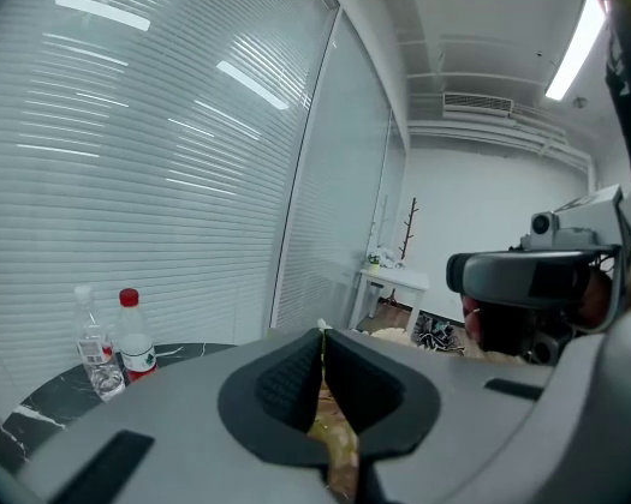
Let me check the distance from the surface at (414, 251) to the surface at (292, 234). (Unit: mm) 2241
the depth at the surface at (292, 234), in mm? 754
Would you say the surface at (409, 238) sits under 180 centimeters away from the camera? No
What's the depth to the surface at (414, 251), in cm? 240.7
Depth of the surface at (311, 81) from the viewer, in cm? 57.7
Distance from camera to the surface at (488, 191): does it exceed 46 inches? Yes
